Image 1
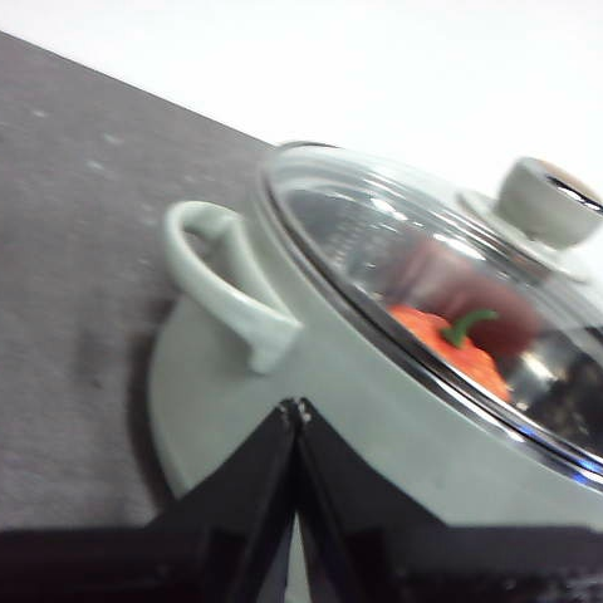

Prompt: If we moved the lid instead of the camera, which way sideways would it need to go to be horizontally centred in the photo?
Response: Left

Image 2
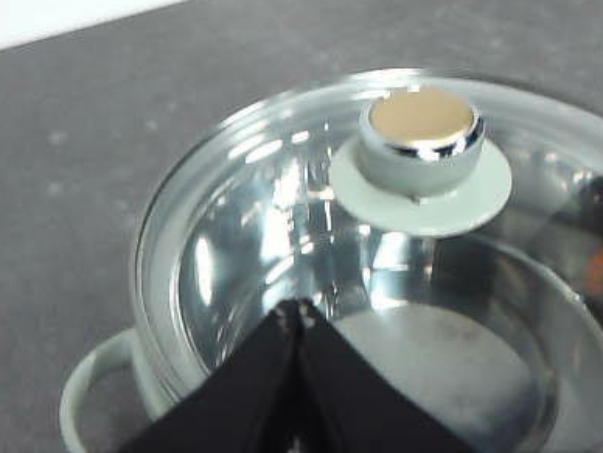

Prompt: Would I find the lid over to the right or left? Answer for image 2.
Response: Right

